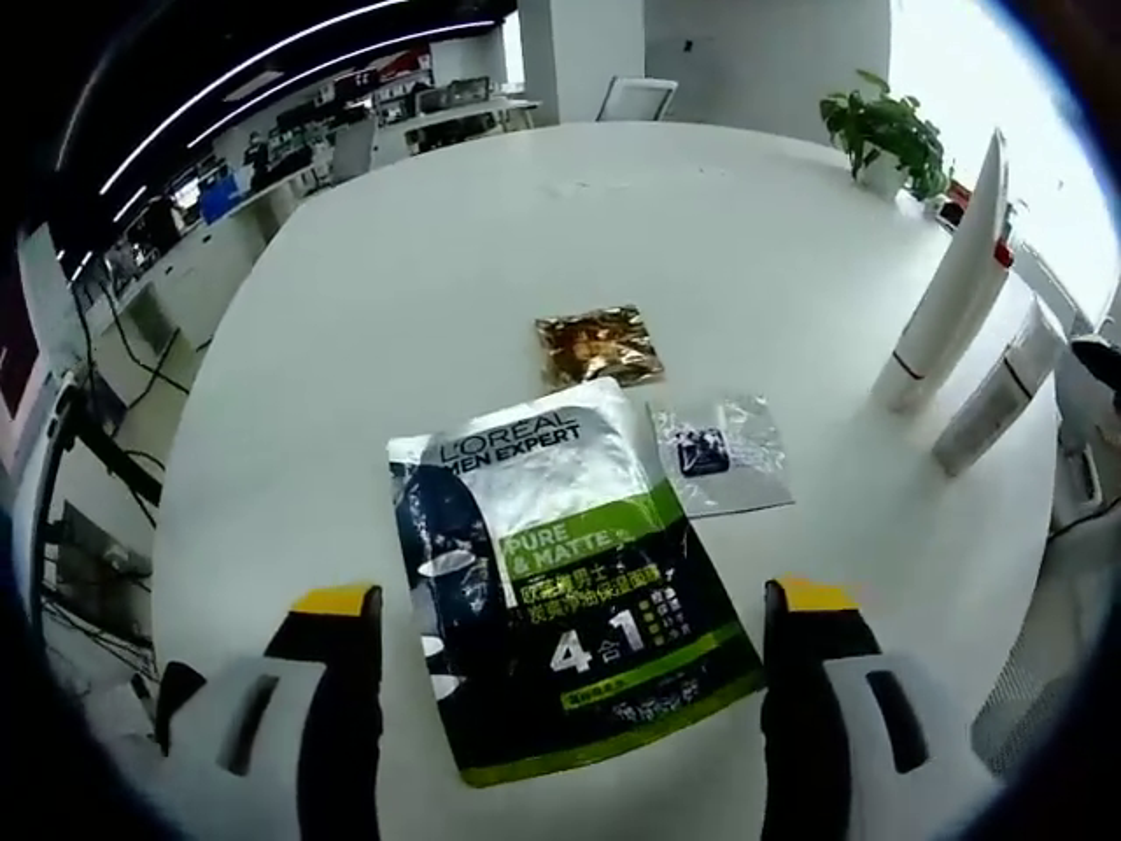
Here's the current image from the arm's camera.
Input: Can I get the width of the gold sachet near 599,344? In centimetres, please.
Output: Around 6.1 cm
